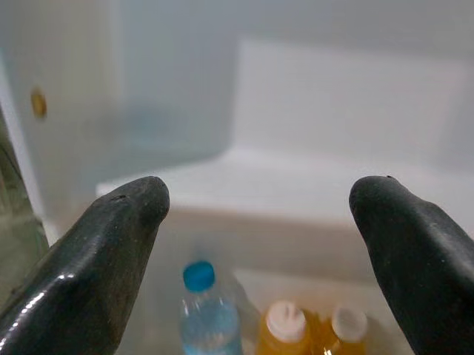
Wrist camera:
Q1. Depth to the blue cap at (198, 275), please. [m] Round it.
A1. The camera is 0.27 m from the blue cap at (198, 275).

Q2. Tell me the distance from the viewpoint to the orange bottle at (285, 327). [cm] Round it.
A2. Somewhere near 28 cm.

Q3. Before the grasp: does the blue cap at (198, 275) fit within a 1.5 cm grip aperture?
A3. No.

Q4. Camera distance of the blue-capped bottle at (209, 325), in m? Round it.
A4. 0.28 m.

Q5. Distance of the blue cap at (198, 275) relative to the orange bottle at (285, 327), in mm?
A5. Close to 94 mm.

